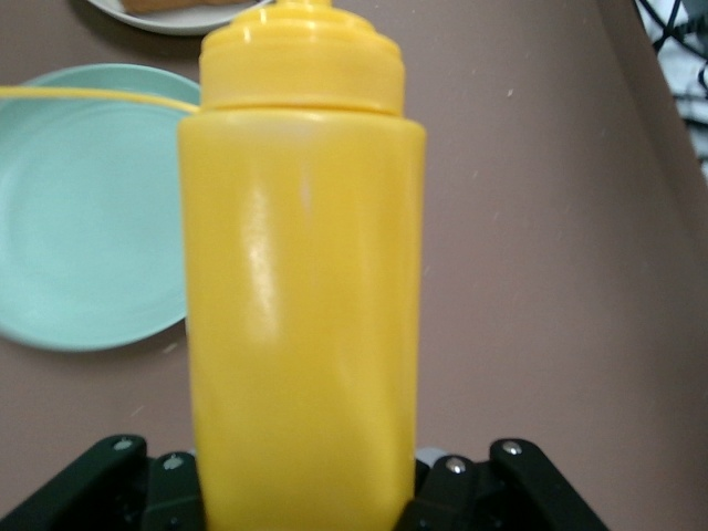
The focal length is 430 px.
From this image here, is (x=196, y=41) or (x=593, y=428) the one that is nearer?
(x=593, y=428)

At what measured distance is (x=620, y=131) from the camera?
36.0cm

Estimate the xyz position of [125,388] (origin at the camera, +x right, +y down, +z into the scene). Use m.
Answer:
(-0.147, 0.077, 0.270)

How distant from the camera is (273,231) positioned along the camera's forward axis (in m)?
0.07

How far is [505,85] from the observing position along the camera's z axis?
1.182ft

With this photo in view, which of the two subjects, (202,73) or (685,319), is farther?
(685,319)

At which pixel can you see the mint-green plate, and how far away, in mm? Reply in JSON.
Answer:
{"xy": [89, 210], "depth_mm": 293}

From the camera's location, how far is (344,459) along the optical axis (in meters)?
0.08

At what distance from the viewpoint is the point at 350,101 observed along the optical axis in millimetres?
74

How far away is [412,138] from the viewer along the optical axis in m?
0.08

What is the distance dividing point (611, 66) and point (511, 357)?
0.28 m

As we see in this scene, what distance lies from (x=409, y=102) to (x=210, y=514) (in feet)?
1.07

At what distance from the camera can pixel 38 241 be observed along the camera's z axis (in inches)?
11.13

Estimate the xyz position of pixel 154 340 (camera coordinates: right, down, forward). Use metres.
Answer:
(-0.133, 0.047, 0.279)

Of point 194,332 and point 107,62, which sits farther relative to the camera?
point 107,62

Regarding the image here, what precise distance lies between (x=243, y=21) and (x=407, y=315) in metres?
0.06

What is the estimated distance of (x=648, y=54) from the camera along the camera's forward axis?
0.39 meters

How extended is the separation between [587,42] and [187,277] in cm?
43.6

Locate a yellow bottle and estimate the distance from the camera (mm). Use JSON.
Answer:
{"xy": [301, 278], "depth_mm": 73}
